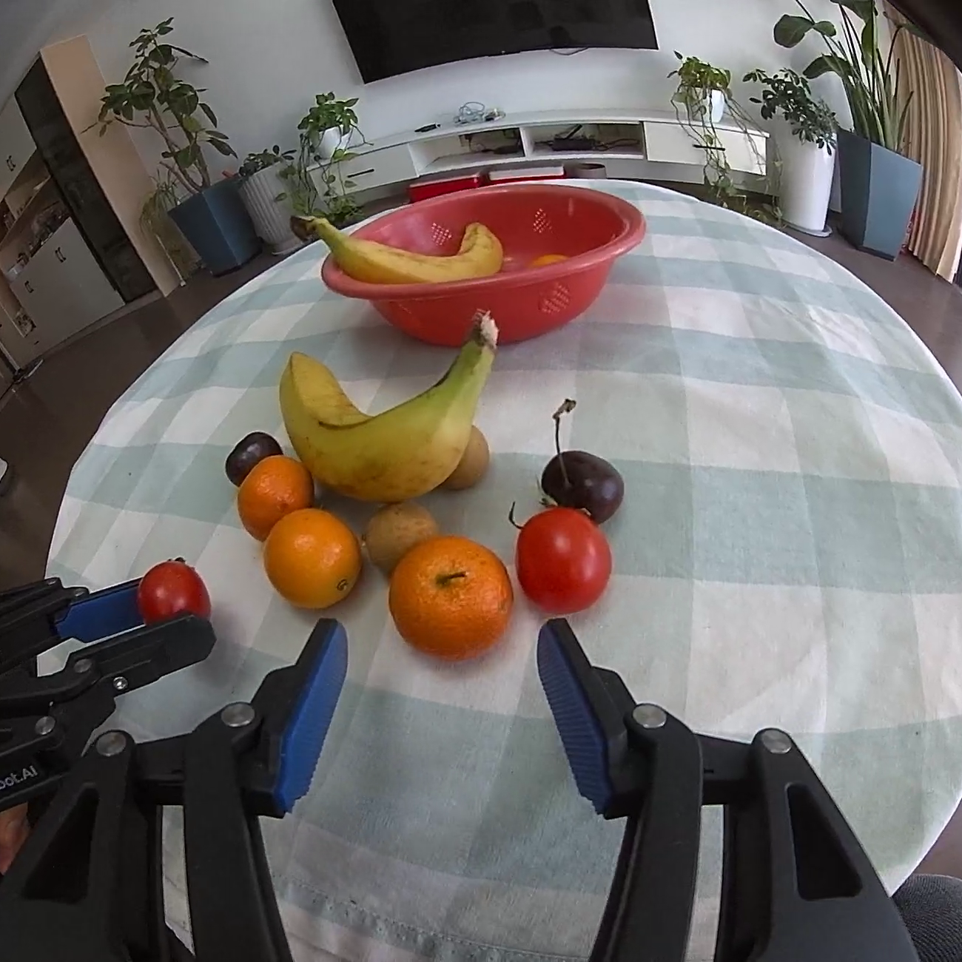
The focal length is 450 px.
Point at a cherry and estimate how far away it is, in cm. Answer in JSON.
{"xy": [584, 485], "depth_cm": 14.5}
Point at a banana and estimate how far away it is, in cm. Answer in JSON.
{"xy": [416, 260], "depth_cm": 22.1}
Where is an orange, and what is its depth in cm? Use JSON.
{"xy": [451, 596], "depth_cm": 12.5}
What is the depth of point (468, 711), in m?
0.130
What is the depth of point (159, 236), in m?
2.150
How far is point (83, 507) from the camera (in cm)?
26.5
